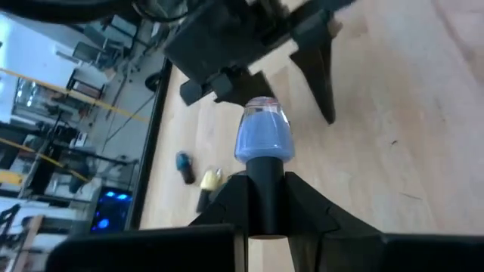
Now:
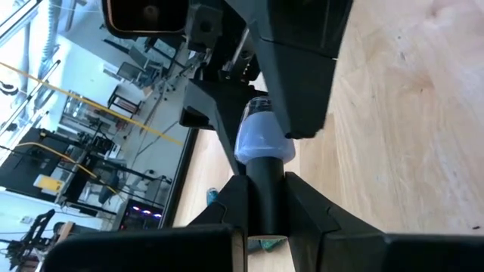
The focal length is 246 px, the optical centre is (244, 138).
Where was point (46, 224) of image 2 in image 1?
[12, 220]
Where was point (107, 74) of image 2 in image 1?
[60, 57]
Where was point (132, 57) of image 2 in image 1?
[88, 37]
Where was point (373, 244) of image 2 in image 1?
on the gripper
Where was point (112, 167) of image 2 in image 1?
[79, 155]
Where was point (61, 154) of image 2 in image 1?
[19, 145]
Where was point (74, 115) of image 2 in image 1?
[28, 104]
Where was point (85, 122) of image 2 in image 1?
[42, 111]
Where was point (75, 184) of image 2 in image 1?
[39, 176]
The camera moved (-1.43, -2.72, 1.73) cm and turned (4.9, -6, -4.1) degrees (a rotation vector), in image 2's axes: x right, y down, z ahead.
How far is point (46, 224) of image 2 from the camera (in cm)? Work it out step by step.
Same point in image 1: (12, 220)
Lens distortion: small
Corrected for the turn = (12, 220) rotated by (-4.9, 6, 4.1) degrees = (45, 221)
Parallax in y = 221 - 224 = -3 px, too small to triangulate
Depth ≈ 209.1 cm
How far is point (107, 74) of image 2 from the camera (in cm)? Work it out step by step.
Same point in image 1: (60, 57)
Lens distortion: small
Corrected for the turn = (60, 57) rotated by (-4.9, 6, 4.1) degrees = (106, 73)
Parallax in x = 106 - 107 = -1 px, too small to triangulate
Depth ≈ 436.2 cm
